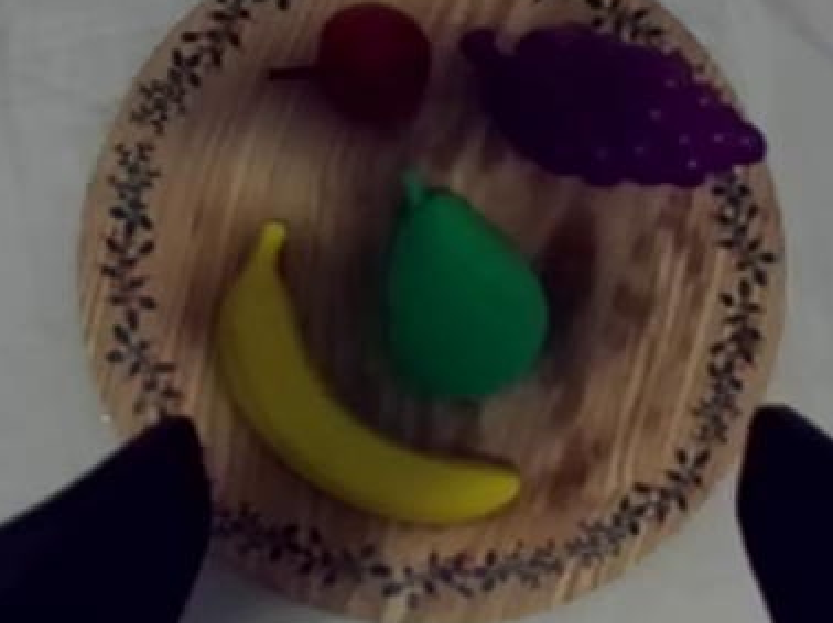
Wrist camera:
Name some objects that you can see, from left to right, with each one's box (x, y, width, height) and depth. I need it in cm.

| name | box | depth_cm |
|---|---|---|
| yellow banana | [218, 222, 304, 302] | 30.9 |
| red cherry | [269, 2, 163, 123] | 31.8 |
| green pear | [386, 172, 163, 226] | 30.9 |
| purple grape bunch | [461, 24, 306, 163] | 32.7 |

